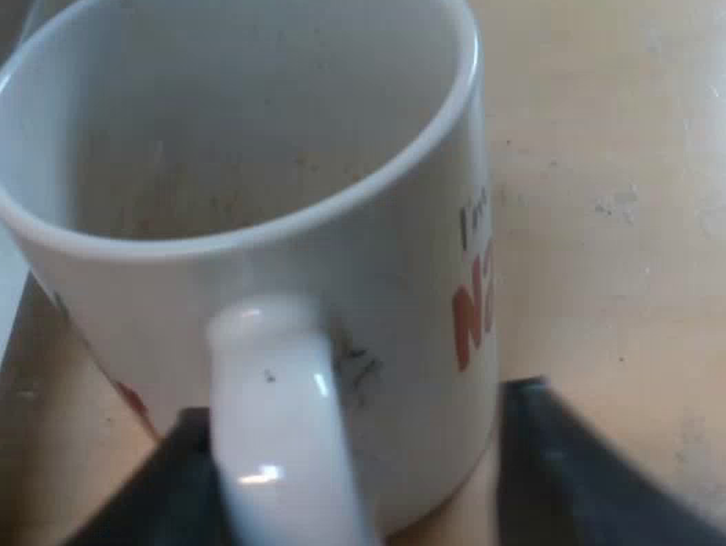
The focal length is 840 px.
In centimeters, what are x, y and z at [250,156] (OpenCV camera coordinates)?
(-2.5, -2.6, 19.0)

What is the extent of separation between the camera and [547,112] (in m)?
0.266

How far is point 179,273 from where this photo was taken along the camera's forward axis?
0.374 feet

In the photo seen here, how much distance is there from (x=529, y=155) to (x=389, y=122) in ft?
0.300

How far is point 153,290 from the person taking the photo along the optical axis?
0.117m

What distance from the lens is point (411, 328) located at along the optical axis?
13.7cm

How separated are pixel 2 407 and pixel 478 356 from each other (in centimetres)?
12.9

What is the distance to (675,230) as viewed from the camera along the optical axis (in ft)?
0.743

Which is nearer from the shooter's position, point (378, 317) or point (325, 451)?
point (325, 451)

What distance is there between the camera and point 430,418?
157 mm

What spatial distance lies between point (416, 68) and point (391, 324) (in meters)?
0.055

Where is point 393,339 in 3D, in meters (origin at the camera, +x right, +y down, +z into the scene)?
(0.005, 0.011, 0.135)

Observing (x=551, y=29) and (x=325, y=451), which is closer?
(x=325, y=451)

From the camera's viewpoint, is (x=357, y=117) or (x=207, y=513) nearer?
(x=207, y=513)

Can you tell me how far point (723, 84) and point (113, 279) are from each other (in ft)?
0.708

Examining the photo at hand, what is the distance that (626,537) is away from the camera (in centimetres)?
8.1

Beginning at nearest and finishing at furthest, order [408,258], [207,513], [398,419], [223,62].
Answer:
1. [207,513]
2. [408,258]
3. [398,419]
4. [223,62]

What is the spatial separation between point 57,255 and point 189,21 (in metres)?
0.070

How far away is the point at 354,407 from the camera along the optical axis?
0.139m

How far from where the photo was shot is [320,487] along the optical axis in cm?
10.1

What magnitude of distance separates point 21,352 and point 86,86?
0.100 meters

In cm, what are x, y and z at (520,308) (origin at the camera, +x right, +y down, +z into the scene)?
(4.0, 0.9, 21.7)

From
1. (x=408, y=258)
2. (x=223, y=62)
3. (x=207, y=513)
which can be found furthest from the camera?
(x=223, y=62)
